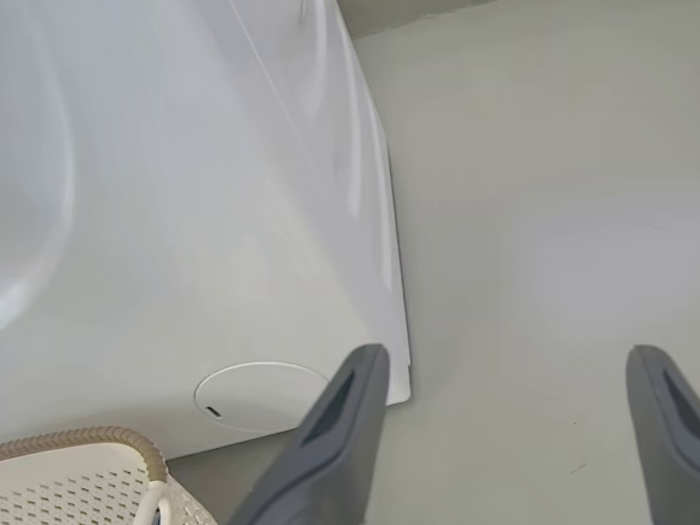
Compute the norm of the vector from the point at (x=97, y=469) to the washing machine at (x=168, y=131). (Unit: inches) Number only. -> 11.5
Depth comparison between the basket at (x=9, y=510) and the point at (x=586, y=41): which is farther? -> point at (x=586, y=41)
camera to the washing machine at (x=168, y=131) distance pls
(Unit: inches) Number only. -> 13.0
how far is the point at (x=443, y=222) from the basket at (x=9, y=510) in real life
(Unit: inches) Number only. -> 18.5
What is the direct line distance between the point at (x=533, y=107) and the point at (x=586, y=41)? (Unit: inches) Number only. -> 6.4
